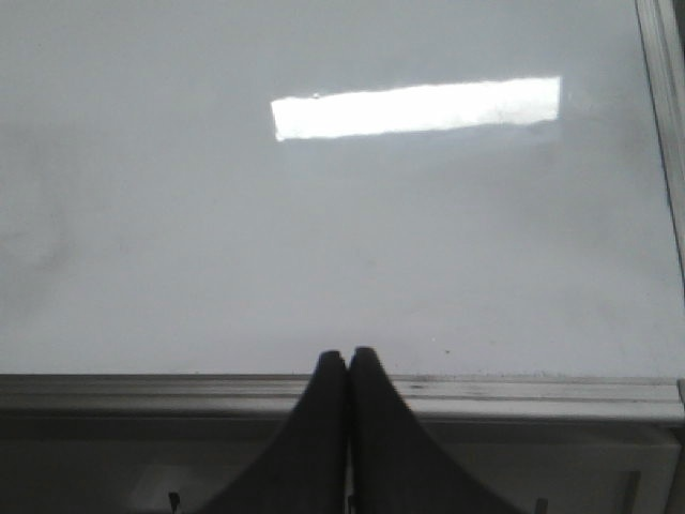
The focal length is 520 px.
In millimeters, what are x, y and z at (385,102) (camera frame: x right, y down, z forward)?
(22, -79, 290)

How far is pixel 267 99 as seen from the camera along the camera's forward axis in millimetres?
297

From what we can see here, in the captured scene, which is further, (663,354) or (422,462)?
(663,354)

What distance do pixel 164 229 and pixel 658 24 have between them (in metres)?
0.291

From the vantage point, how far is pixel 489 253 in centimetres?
26.7

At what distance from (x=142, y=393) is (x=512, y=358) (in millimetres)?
183

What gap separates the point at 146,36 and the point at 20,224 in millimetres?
129

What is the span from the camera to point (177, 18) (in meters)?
0.311

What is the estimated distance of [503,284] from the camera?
0.263 metres

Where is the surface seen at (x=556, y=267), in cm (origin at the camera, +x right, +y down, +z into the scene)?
(10.5, 1.1, 26.3)

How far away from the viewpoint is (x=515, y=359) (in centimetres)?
25.5

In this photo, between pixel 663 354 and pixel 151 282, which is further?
pixel 151 282

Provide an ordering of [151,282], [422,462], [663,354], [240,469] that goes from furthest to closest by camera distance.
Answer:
[240,469] > [151,282] > [663,354] > [422,462]

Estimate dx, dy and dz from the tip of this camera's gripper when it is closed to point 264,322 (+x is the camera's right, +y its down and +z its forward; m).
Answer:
(-0.043, 0.008, 0.151)

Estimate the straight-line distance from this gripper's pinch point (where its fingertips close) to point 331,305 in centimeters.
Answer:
15.1

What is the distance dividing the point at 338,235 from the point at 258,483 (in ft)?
0.697

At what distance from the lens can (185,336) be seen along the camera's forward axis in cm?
27.0

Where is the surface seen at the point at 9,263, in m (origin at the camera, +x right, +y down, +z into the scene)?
(-0.184, 0.010, 0.289)

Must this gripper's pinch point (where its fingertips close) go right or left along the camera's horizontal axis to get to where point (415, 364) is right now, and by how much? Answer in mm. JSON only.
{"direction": "right", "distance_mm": 33}

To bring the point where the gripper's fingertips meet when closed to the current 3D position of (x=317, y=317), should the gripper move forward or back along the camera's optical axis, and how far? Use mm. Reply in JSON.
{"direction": "forward", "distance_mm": 150}

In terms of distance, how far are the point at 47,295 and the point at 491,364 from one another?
234mm

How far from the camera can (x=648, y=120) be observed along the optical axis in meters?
0.275

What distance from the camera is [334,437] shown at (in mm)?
79

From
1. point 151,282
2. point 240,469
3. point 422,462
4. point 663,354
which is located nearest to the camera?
point 422,462

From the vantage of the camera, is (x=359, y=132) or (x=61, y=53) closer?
(x=359, y=132)

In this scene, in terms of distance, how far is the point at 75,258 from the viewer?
0.938ft

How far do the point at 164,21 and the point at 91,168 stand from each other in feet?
0.317
